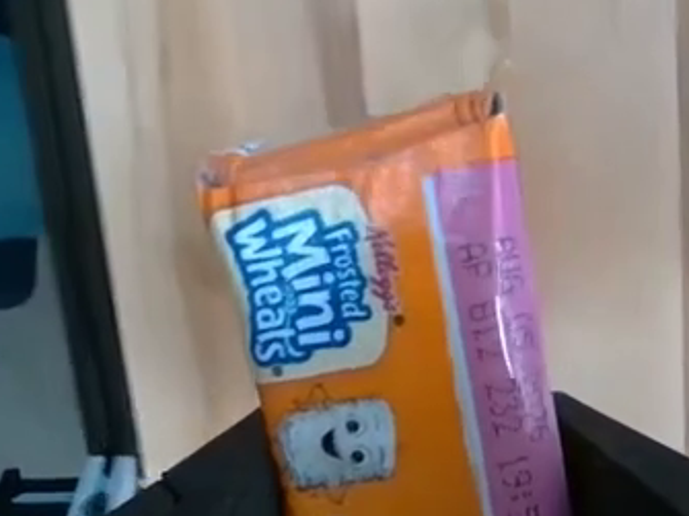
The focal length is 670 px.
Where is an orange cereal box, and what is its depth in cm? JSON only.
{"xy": [367, 229], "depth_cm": 8.2}
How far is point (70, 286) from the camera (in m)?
0.235
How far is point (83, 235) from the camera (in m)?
0.230
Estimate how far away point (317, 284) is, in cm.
8.4
